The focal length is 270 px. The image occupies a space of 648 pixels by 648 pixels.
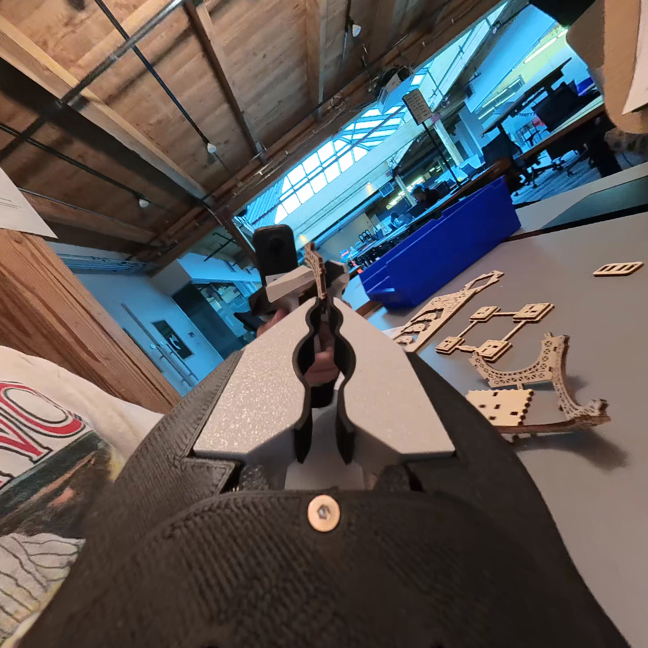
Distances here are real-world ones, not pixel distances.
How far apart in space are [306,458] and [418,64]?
6.41 meters

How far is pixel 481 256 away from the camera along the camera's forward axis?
0.52 metres

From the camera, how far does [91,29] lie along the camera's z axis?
6.807 feet

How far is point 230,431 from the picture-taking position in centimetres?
6.8

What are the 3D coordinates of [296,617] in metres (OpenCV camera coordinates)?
(-0.004, 0.042, 0.039)

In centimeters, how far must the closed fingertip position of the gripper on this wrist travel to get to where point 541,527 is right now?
12.1

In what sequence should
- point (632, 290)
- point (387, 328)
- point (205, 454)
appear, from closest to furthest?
point (205, 454) < point (632, 290) < point (387, 328)

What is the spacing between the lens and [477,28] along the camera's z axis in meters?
4.94

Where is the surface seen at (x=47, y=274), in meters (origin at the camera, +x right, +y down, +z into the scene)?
(-0.754, -0.135, 0.741)

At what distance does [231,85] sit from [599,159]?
3391 mm

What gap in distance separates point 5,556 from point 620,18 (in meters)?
0.62

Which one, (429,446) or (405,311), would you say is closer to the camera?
(429,446)

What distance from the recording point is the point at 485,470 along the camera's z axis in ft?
0.20

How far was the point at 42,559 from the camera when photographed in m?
0.20

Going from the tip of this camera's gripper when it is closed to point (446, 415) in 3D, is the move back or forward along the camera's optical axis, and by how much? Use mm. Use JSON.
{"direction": "back", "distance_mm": 80}

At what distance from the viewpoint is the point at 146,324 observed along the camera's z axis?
4.14 metres

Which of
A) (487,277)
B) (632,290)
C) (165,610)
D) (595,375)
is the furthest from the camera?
(487,277)

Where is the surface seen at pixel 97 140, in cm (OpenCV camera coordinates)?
(-234.4, -190.3, 281.6)

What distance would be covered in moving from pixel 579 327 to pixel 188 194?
5.45 meters

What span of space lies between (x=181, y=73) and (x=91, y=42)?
2.748ft

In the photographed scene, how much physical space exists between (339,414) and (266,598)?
40mm

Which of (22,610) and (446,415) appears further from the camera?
(22,610)

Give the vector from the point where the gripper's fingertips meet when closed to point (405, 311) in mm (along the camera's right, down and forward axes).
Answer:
(160, -10, 381)

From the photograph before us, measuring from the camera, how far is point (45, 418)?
27.0 centimetres

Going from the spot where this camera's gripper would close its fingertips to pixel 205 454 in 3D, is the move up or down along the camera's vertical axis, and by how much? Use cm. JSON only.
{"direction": "down", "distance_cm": 4.5}

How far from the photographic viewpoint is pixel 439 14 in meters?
4.27

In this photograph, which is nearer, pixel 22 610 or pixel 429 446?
pixel 429 446
